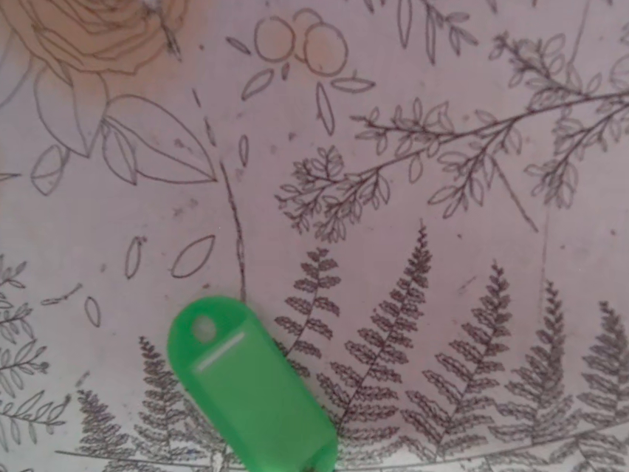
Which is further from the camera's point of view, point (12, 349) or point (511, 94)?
point (12, 349)

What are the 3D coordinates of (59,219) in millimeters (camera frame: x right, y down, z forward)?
(-55, -3, 117)

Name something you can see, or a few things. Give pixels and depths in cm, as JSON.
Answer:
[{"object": "green-tagged key", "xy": [252, 391], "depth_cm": 11.0}]

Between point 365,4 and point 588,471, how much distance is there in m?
0.11

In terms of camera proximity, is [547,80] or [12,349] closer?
[547,80]

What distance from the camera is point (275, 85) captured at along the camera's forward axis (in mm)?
108

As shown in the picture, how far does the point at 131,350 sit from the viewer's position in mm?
118

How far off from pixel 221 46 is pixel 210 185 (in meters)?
0.03

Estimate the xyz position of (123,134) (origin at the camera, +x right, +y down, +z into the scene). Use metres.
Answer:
(-0.039, -0.019, 0.114)

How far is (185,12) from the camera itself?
0.11 m

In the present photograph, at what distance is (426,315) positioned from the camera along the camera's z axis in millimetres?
108

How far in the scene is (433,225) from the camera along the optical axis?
0.11m

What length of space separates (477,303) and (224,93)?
0.225ft

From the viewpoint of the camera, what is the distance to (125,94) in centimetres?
11.3

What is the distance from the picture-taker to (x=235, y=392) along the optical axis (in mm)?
110

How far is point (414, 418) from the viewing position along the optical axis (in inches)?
4.34
